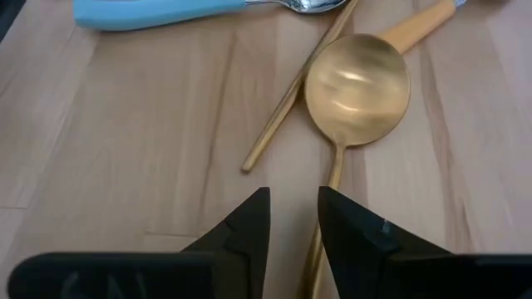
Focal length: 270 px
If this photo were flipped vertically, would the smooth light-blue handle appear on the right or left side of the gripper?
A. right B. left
B.
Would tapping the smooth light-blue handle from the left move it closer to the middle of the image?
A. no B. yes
B.
